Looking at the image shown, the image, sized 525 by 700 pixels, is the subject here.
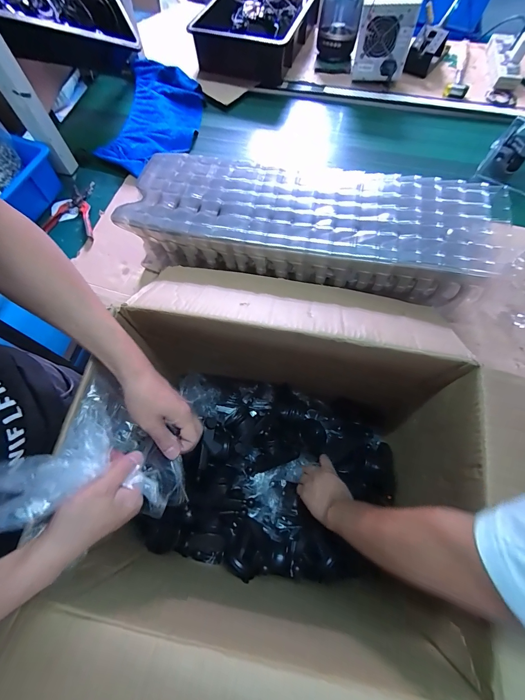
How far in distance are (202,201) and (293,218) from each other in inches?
5.91

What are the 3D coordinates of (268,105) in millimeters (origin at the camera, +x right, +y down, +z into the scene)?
(13, -617, 769)

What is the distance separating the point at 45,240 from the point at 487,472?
20.70 inches

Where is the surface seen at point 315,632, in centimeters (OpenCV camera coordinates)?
(6.2, 33.1, 36.8)

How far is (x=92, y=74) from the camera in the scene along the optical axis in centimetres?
81.5

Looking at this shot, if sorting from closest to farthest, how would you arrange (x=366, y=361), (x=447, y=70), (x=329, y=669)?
1. (x=329, y=669)
2. (x=366, y=361)
3. (x=447, y=70)

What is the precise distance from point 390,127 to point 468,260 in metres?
0.510

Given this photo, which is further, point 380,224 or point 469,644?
point 380,224

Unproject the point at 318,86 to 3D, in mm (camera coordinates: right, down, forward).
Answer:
(140, -667, 771)

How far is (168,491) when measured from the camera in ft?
1.184

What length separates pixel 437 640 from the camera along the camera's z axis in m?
0.354

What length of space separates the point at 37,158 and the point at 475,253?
0.791 meters

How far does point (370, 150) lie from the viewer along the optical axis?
2.333 ft

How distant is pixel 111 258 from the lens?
60.8cm

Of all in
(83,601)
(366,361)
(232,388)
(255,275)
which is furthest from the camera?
(232,388)

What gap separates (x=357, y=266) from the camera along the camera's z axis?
1.506ft

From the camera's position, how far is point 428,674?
1.013ft

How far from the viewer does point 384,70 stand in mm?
730

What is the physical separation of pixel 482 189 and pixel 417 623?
602mm

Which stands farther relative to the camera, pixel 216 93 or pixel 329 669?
pixel 216 93

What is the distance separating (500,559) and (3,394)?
45.9 centimetres

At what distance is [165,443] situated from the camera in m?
0.377
